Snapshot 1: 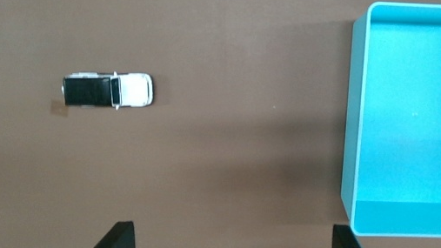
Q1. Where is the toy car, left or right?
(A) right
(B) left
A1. B

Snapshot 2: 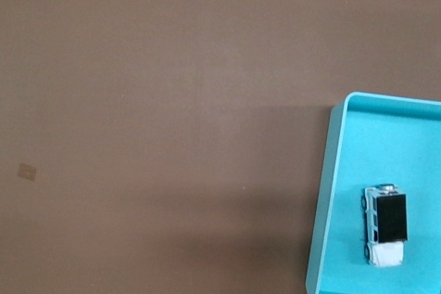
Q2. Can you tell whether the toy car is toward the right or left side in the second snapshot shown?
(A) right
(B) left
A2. A

